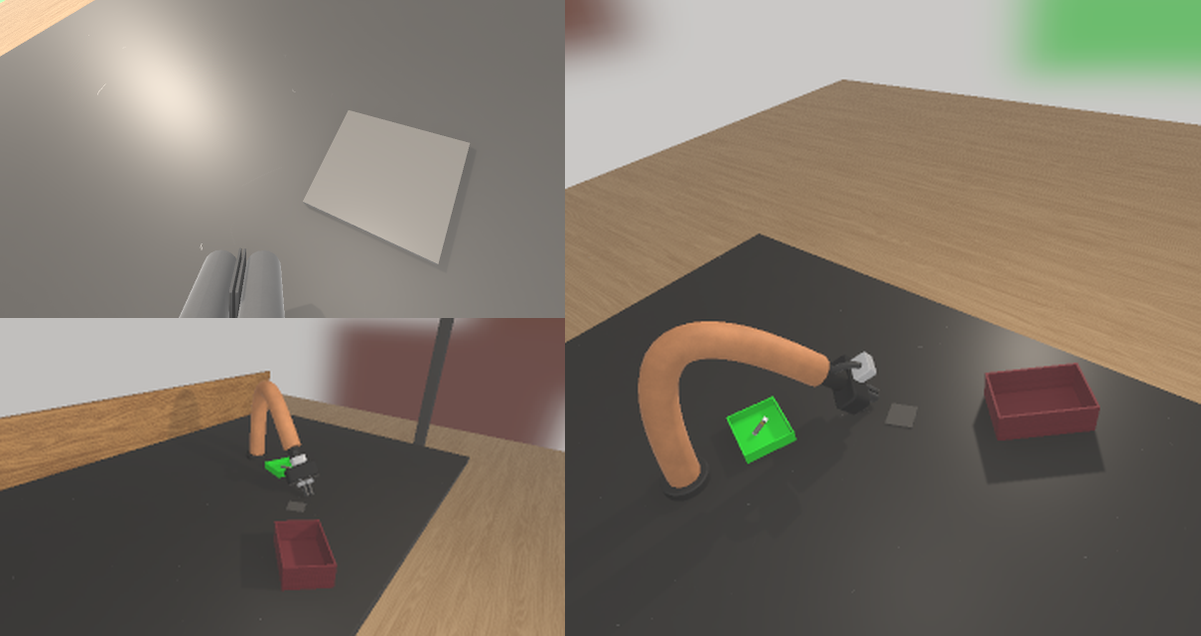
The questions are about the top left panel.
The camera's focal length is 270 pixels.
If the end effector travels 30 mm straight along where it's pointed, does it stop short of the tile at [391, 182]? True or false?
false

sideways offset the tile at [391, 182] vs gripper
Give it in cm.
right 6.4

